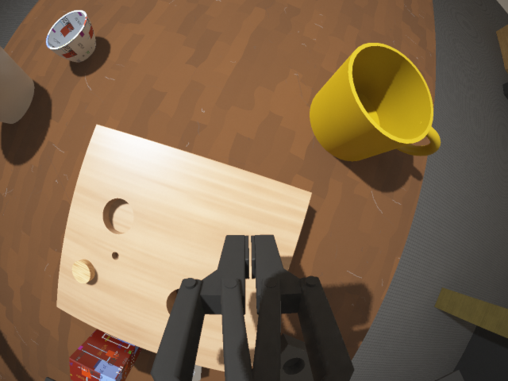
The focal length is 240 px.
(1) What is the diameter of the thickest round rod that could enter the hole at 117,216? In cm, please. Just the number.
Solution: 2.6
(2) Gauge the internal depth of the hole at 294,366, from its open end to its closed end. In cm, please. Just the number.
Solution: 1.5
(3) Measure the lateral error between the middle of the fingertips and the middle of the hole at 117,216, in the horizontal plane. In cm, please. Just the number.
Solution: 9.2
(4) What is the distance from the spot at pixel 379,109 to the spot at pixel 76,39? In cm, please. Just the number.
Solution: 30.8
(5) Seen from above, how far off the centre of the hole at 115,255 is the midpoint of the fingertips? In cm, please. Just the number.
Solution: 9.6
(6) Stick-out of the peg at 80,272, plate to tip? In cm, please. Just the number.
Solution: 0.8
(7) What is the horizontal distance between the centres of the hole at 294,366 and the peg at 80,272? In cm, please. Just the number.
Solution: 19.7
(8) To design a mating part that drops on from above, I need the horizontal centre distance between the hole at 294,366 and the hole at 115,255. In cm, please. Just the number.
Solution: 18.1
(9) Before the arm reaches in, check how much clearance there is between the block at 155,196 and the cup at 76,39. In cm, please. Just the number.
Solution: 9.9
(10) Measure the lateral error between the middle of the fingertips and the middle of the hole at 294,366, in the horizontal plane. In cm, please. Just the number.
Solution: 14.1
